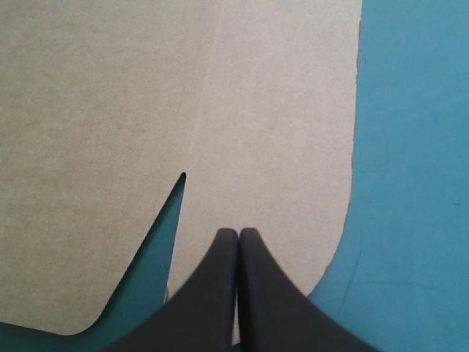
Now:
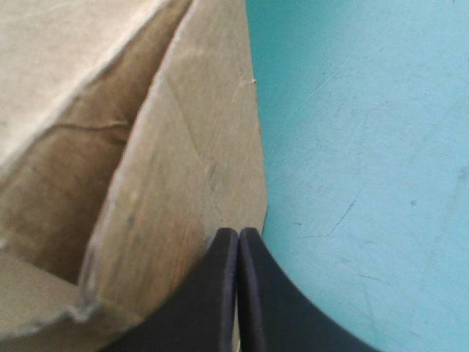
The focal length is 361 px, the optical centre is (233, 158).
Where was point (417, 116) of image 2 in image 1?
out of view
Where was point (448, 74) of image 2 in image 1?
out of view
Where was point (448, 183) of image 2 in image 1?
out of view
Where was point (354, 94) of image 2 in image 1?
out of view
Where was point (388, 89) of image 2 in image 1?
out of view
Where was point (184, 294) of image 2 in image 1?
on the gripper
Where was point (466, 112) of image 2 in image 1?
out of view
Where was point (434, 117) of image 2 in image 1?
out of view
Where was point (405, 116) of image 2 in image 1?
out of view
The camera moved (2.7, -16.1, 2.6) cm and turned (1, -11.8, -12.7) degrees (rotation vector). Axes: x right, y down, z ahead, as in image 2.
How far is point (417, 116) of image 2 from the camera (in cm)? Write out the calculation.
Match in image 1: out of view, so can't triangulate
Depth ≈ 25.6 cm
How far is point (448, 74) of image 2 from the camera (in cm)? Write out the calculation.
Match in image 1: out of view, so can't triangulate
Depth ≈ 26.4 cm
